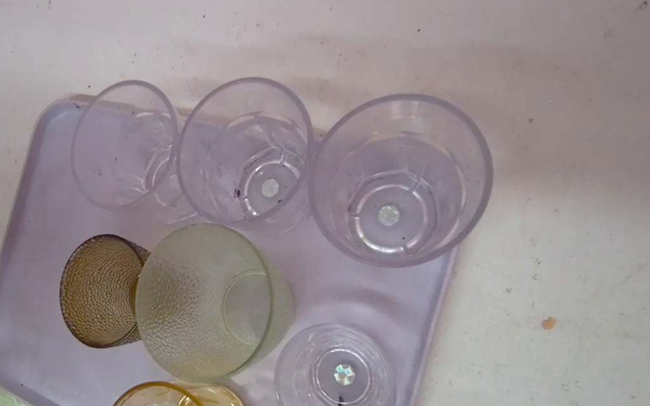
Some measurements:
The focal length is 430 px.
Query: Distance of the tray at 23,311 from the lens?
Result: I'd say 13.5 inches.
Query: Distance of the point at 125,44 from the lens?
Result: I'd say 15.5 inches.
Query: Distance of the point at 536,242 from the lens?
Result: I'd say 12.4 inches.
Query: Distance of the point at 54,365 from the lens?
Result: I'd say 12.9 inches.
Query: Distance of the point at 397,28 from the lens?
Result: I'd say 14.2 inches.
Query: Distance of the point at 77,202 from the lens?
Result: I'd say 14.2 inches.
